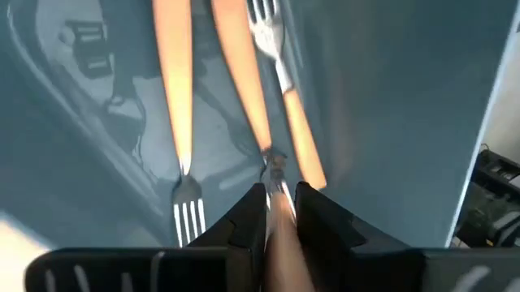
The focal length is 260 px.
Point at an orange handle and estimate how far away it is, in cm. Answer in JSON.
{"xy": [307, 157], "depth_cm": 22.8}
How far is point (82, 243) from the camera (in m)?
0.13
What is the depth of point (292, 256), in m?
0.08
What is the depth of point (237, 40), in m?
0.16
